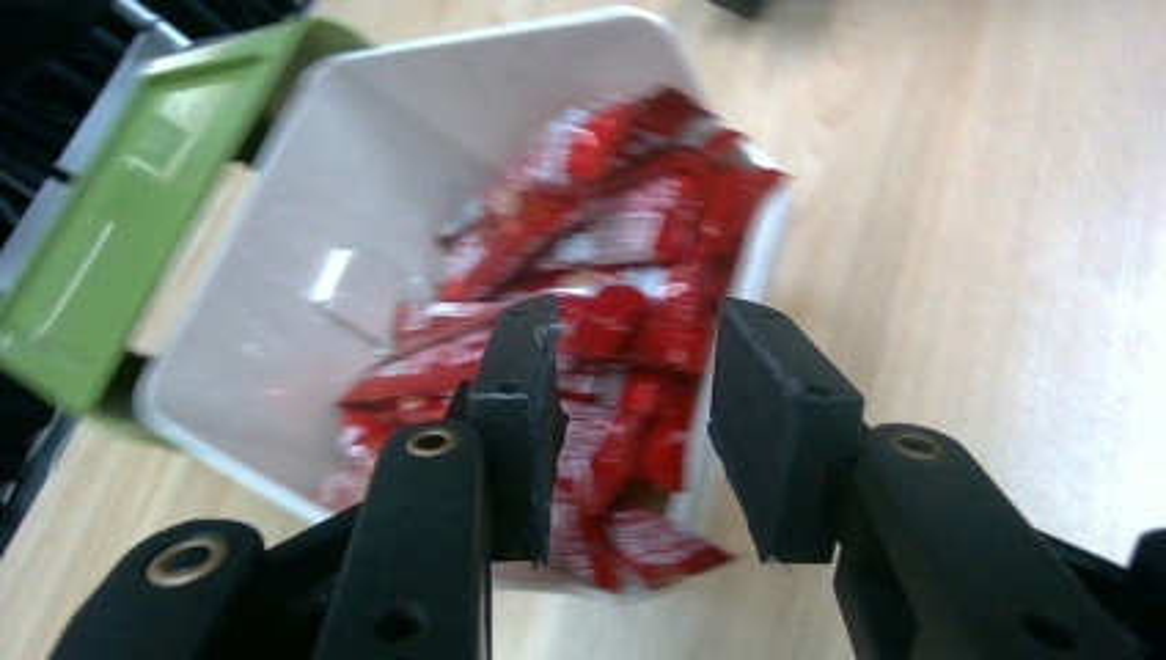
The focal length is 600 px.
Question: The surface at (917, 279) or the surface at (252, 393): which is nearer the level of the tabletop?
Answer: It's the surface at (917, 279).

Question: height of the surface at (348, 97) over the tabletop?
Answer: Its height is 10.4 cm.

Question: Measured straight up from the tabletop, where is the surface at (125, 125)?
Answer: It's 12.5 cm up.

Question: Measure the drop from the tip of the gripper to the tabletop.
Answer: I'd estimate 10.7 cm.

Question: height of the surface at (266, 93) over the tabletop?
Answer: It's 12.7 cm up.

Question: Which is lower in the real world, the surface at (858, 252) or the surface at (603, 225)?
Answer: The surface at (858, 252) is lower.

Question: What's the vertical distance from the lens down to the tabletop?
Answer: The camera is at 20.6 cm.

